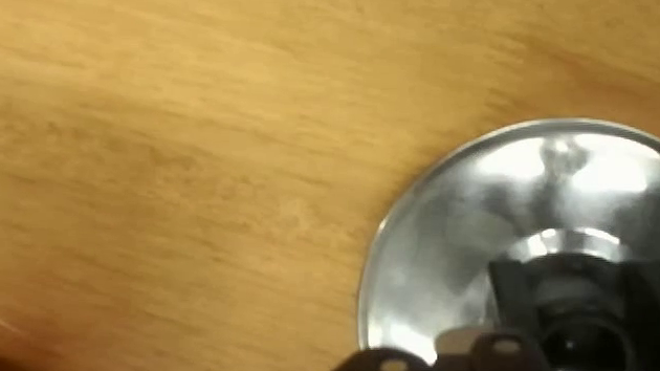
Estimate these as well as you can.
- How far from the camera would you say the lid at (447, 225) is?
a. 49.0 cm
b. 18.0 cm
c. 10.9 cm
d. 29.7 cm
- b. 18.0 cm
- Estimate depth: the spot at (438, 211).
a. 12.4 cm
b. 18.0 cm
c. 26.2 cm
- b. 18.0 cm
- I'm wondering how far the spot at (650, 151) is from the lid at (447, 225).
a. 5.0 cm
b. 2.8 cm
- a. 5.0 cm
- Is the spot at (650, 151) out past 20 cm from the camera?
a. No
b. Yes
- a. No
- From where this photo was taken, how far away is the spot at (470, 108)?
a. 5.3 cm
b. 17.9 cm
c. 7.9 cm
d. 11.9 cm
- b. 17.9 cm
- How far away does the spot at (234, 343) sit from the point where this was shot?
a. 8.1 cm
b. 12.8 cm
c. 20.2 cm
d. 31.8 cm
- c. 20.2 cm
